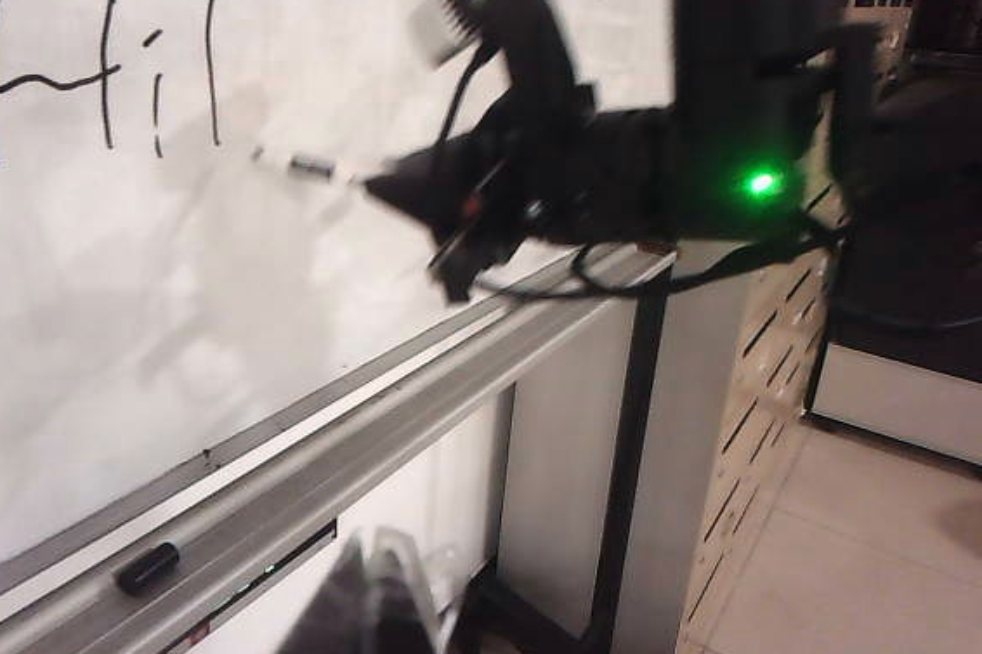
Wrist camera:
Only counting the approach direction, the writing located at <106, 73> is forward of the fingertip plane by 30.3 centimeters.
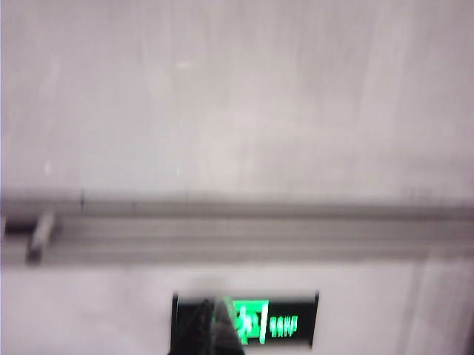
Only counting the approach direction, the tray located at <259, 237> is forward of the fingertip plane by 27.9 centimeters.
